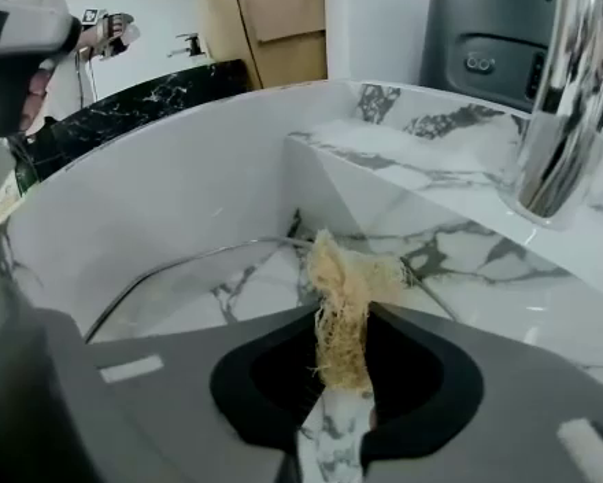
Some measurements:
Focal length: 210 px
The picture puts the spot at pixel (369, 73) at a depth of 44.0cm.
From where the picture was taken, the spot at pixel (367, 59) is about 41.0cm away.
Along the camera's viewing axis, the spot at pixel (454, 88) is 28.5cm out.
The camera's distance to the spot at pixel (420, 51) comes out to 45.4cm.
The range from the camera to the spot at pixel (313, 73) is 48.1cm.
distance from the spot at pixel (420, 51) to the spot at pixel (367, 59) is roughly 28.5cm
